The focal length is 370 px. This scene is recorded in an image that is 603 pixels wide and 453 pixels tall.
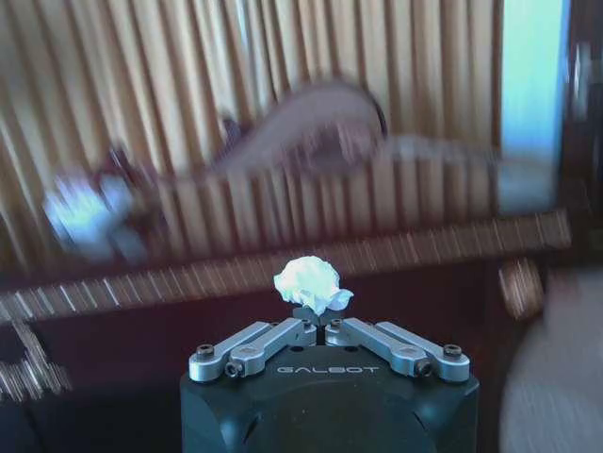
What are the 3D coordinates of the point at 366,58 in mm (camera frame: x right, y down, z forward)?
(443, -1090, 2343)

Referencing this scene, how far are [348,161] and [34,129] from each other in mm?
2038

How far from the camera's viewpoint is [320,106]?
1.864 meters

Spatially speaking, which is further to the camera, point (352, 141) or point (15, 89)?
point (15, 89)

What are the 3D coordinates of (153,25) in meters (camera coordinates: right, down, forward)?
(-0.866, -1.222, 2.192)

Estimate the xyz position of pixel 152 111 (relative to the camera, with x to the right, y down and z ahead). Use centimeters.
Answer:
(-92.6, -74.6, 233.7)

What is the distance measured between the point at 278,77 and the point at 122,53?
0.957 meters

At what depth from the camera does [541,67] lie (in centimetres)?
171.5

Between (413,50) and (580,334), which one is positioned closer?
(580,334)

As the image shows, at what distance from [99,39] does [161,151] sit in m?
0.734

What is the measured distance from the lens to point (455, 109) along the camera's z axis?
2.452 metres

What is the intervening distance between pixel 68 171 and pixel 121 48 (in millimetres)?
864

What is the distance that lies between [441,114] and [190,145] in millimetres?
1667

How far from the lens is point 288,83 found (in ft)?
7.723

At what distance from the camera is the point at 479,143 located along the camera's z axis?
8.173 feet

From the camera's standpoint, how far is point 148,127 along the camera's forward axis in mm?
2360

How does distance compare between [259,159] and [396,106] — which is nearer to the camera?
[259,159]

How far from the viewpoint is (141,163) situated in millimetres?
2419

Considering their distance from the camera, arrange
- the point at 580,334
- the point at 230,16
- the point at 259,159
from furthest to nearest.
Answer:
the point at 230,16 > the point at 259,159 > the point at 580,334

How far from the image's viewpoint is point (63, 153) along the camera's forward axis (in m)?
2.381

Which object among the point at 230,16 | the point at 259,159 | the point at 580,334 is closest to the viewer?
the point at 580,334

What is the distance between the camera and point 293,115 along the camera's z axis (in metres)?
1.876

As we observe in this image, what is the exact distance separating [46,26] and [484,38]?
2.672 meters
